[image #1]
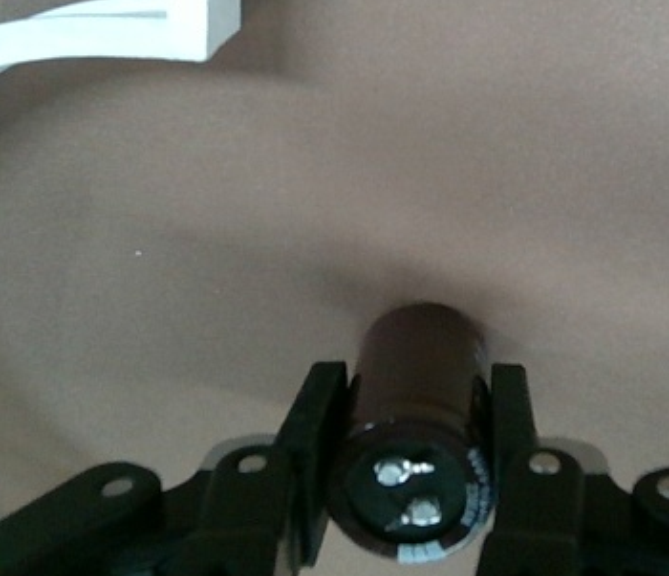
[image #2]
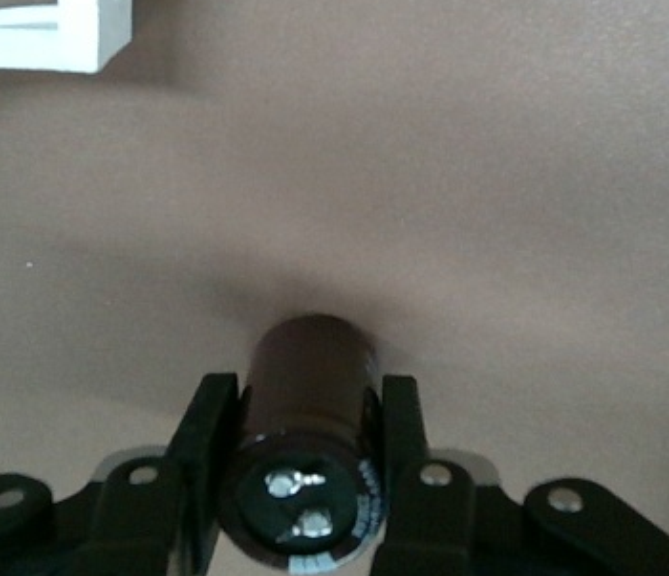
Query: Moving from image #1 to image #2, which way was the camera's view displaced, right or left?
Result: right
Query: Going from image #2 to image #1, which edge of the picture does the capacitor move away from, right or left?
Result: left
